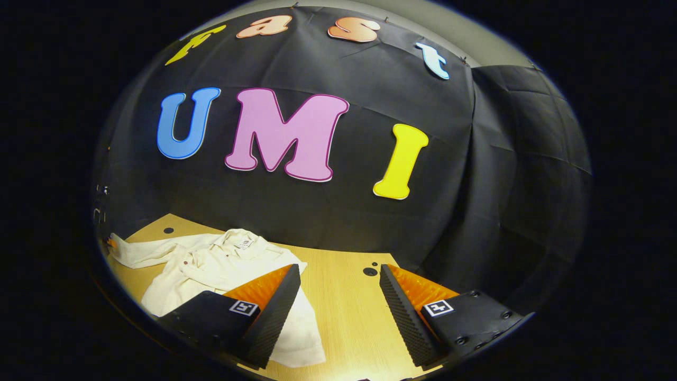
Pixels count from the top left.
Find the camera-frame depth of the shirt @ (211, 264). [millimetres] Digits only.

357

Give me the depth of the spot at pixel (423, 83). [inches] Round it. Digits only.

21

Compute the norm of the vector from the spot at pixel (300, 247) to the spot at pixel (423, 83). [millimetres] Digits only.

979

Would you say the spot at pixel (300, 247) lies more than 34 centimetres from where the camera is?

Yes.

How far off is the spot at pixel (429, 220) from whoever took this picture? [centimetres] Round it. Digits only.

74

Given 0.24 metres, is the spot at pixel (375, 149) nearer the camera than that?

No.

